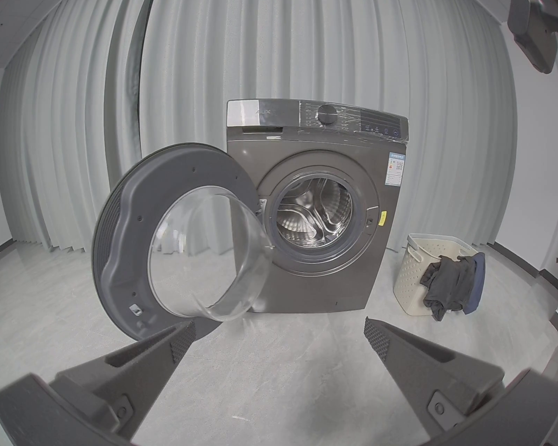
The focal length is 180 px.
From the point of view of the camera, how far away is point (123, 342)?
51.7cm

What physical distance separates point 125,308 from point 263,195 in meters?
0.467

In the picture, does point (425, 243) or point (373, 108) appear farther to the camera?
point (373, 108)

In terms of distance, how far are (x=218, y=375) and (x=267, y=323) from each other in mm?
298

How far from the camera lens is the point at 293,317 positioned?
75.2cm

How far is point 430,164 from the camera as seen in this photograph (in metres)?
1.083

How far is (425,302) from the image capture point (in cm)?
59.1

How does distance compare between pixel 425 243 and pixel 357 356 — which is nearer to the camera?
pixel 357 356

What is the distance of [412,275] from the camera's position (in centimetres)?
71.0

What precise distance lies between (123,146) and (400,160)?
1.450 meters

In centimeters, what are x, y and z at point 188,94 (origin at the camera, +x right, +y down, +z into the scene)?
(-53.1, -77.7, 88.3)

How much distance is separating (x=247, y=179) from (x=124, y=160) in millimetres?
1057

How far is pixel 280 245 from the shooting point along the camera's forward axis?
63.7 centimetres

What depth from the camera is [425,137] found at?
96.7 centimetres

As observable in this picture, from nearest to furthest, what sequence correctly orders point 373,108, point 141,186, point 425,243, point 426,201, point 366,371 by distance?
point 141,186 < point 366,371 < point 425,243 < point 373,108 < point 426,201

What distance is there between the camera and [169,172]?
0.259 metres

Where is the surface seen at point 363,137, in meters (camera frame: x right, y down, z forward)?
(0.257, -0.262, 0.497)

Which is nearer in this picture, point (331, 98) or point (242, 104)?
point (242, 104)

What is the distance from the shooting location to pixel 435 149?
103.1 cm

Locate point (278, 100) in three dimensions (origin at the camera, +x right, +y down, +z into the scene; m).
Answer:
(0.000, -0.355, 0.467)

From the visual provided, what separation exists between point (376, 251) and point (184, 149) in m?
0.691

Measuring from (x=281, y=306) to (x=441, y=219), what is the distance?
1477mm

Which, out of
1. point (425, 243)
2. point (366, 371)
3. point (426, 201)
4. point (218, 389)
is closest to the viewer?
point (218, 389)
